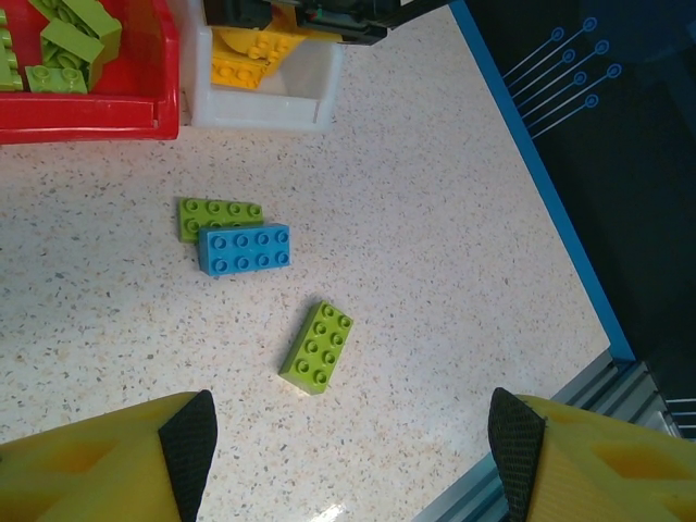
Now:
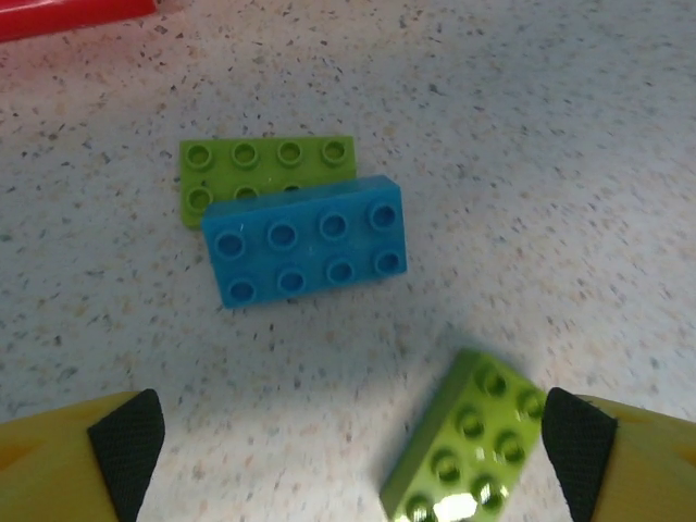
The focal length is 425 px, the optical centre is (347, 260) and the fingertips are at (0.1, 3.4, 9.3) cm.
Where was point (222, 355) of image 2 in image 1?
[198, 305]
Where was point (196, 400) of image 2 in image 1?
[185, 327]
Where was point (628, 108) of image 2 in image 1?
[374, 206]
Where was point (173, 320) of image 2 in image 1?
[172, 286]
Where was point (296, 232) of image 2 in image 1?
[248, 240]
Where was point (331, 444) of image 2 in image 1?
[254, 349]
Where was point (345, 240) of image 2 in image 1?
[267, 246]
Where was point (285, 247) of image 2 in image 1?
[242, 247]
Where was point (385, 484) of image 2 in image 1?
[281, 368]
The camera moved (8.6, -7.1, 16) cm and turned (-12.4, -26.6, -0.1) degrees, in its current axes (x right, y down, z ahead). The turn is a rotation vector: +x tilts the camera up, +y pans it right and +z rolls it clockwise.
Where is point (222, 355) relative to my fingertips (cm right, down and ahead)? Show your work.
Same point in image 1: (198, 305)
Lens distortion: small
With the camera's turn undone = (198, 305) rotated by (12.4, 26.6, 0.1) degrees = (402, 211)
Shift in x = 402 - 222 = 180 px
Pixels from centre = 402 - 347 = 55 px
Depth = (focal length * move right - pixels from centre * move ahead) / shift = (425 * 8.6 - 55 * 16) / 180 = (3655 - 880) / 180 = 2775 / 180 = 15.4 cm
Right of the camera = (x - centre x) * depth / focal length = (222 - 347) * 15.4 / 425 = -4.5 cm
Down from the camera = (y - centre y) * depth / focal length = (355 - 260) * 15.4 / 425 = 3.4 cm
Offset = (right, down, depth) - fingertips = (-4.5, 3.4, 15.4) - (0.1, 3.4, 9.3) = (-4.6, 0.0, 6.1) cm
Between the fingers? no
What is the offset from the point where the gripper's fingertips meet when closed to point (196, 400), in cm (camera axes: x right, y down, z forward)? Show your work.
Same point in image 1: (185, 327)
Lens distortion: small
With the camera's turn undone = (185, 327) rotated by (12.4, 26.6, 0.1) degrees = (391, 231)
Shift in x = 391 - 196 = 195 px
Pixels from centre = 391 - 347 = 44 px
Depth = (focal length * move right - pixels from centre * move ahead) / shift = (425 * 8.6 - 44 * 16) / 195 = (3655 - 704) / 195 = 2951 / 195 = 15.1 cm
Right of the camera = (x - centre x) * depth / focal length = (196 - 347) * 15.1 / 425 = -5.4 cm
Down from the camera = (y - centre y) * depth / focal length = (400 - 260) * 15.1 / 425 = 5.0 cm
Offset = (right, down, depth) - fingertips = (-5.4, 5.0, 15.1) - (0.1, 3.4, 9.3) = (-5.5, 1.6, 5.8) cm
Between the fingers? no
